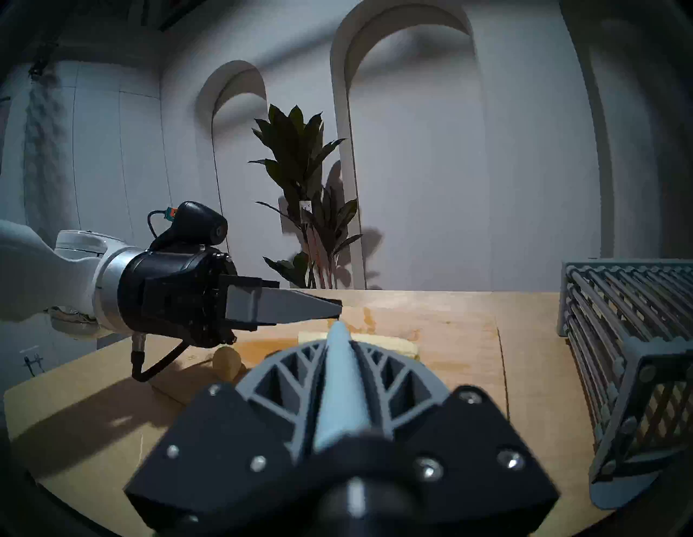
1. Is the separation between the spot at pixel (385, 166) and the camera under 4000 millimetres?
yes
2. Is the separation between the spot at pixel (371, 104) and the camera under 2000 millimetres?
yes
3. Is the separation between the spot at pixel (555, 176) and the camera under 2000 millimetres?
yes
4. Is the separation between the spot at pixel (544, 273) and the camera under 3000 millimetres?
yes
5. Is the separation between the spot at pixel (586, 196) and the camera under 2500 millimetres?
yes
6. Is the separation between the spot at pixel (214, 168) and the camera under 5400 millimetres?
yes
